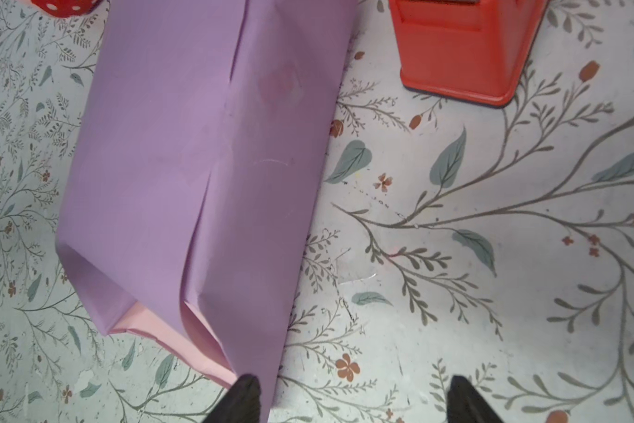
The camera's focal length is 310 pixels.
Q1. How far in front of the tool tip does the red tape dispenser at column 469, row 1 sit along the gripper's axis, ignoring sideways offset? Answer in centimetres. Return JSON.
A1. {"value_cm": 7.1}

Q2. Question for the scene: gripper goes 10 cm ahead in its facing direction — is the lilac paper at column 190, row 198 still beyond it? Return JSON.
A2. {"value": false}

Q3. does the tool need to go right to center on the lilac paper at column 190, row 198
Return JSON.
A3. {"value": false}

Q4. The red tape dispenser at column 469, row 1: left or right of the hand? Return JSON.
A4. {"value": "right"}

